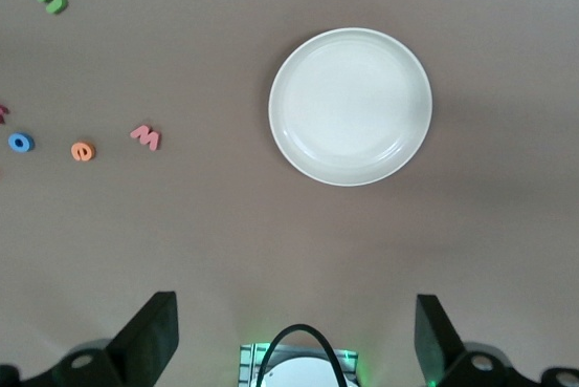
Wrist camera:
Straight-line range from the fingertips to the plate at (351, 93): 37.0 centimeters.
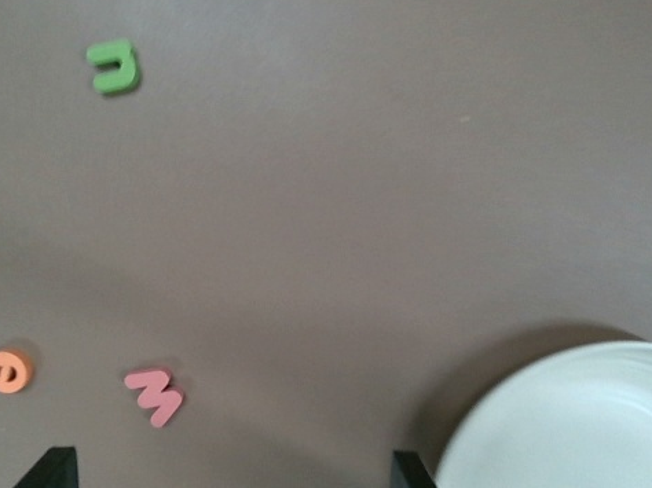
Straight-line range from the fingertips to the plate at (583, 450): 24.4 centimeters.
